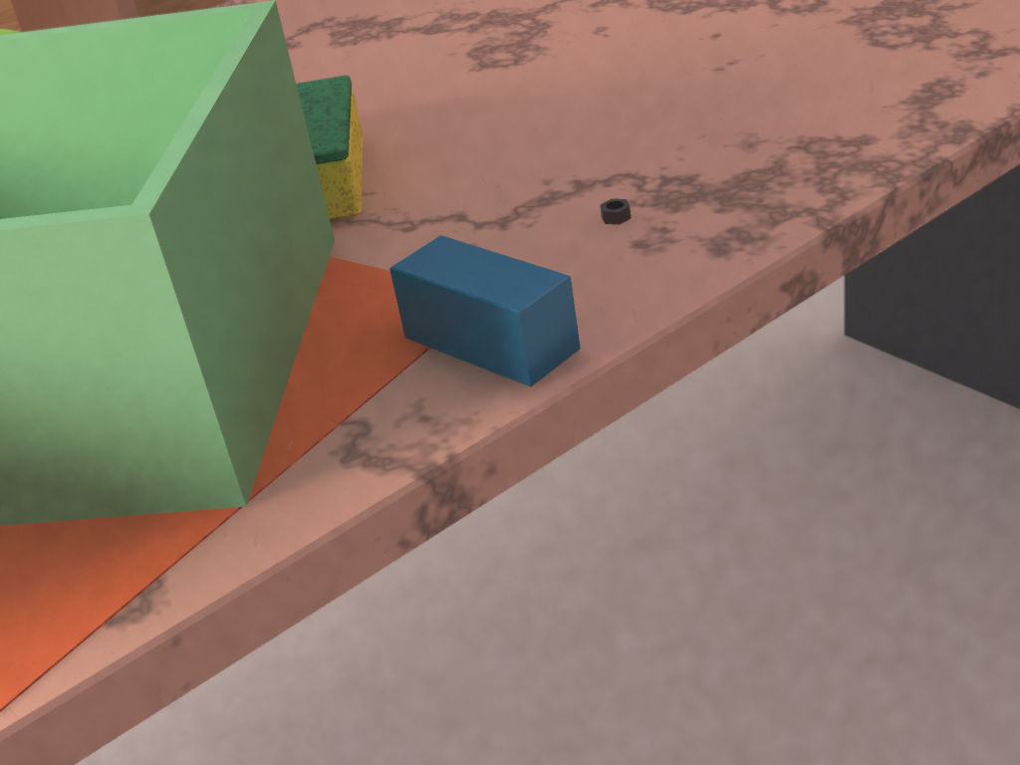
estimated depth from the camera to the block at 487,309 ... 51 cm.
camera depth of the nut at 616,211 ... 62 cm.
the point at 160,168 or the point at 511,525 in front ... The point at 160,168.
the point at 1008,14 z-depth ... 76 cm.
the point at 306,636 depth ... 141 cm.
